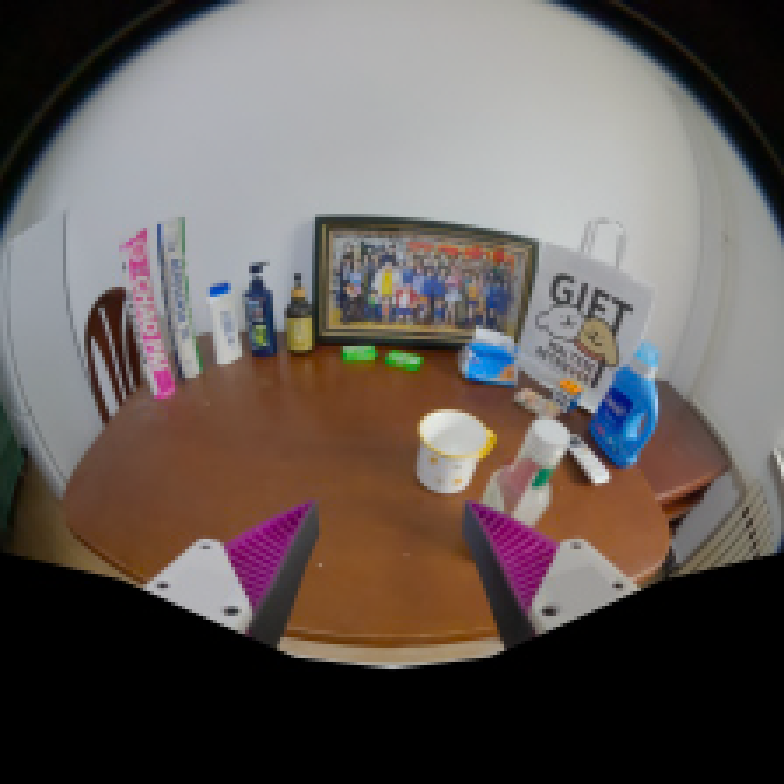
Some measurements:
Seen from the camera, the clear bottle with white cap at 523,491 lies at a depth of 26 cm.
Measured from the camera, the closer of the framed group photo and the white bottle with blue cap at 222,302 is the white bottle with blue cap.
